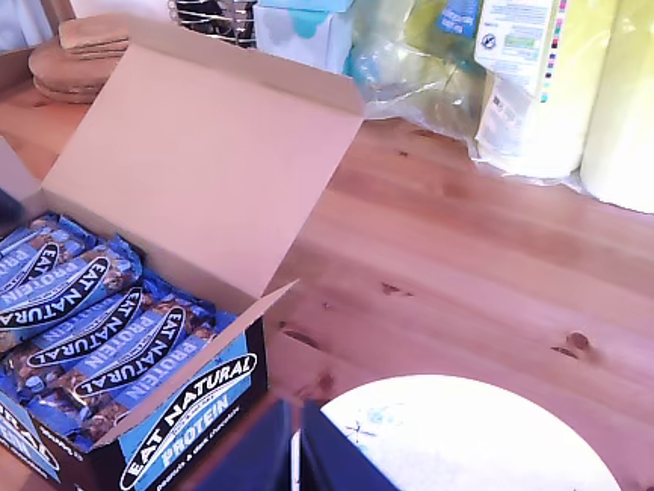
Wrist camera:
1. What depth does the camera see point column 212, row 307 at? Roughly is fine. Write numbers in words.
Forty-seven centimetres.
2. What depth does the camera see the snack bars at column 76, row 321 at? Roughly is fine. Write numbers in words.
Forty-six centimetres.
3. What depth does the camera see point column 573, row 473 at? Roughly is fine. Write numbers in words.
Forty centimetres.
